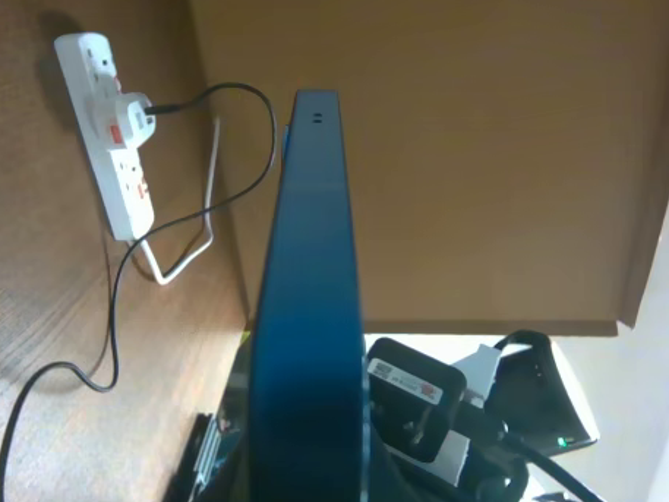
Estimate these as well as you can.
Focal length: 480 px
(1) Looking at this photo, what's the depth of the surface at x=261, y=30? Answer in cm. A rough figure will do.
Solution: 78
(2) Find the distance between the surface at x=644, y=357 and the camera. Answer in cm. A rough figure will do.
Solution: 304
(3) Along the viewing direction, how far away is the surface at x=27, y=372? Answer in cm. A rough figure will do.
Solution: 37
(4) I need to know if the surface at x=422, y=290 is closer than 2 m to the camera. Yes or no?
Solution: Yes.
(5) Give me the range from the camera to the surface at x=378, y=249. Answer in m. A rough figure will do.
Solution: 0.96
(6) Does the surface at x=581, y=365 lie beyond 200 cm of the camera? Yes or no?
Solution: Yes.
